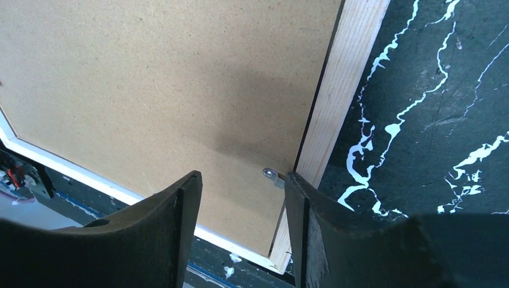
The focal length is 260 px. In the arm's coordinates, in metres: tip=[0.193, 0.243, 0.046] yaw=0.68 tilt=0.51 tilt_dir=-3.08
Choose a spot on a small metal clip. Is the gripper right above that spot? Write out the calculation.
Small metal clip: pixel (271, 174)
Going straight down, the gripper lands at: (257, 155)
Error right in the picture ≈ 0.010 m
Error up in the picture ≈ -0.012 m
Picture right, in the arm's axes = (cos(yaw), sin(yaw)) = (cos(0.68), sin(0.68)) = (0.778, 0.629)
Picture up, in the arm's axes = (-sin(yaw), cos(yaw)) = (-0.629, 0.778)
Move = error right × picture right + error up × picture up = 0.010 × (0.778, 0.629) + (-0.012) × (-0.629, 0.778) = (0.015, -0.003) m
Target = tip + move = (0.193, 0.243) + (0.015, -0.003) = (0.208, 0.240) m
Length of the move = √(0.015² + (-0.003)²) = 0.015 m
Lined up (within 0.02 m)? 0.015 < 0.02, so yes
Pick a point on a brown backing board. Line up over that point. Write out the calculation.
Brown backing board: pixel (158, 89)
Going straight down, the gripper lands at: (257, 155)
Error right in the picture ≈ -0.072 m
Error up in the picture ≈ 0.034 m
Picture right, in the arm's axes = (cos(yaw), sin(yaw)) = (cos(0.68), sin(0.68)) = (0.778, 0.629)
Picture up, in the arm's axes = (-sin(yaw), cos(yaw)) = (-0.629, 0.778)
Move = error right × picture right + error up × picture up = -0.072 × (0.778, 0.629) + 0.034 × (-0.629, 0.778) = (-0.077, -0.019) m
Target = tip + move = (0.193, 0.243) + (-0.077, -0.019) = (0.116, 0.224) m
Length of the move = √((-0.077)² + (-0.019)²) = 0.079 m
Lined up already (within 0.02 m)? 0.079 ≥ 0.02, so no
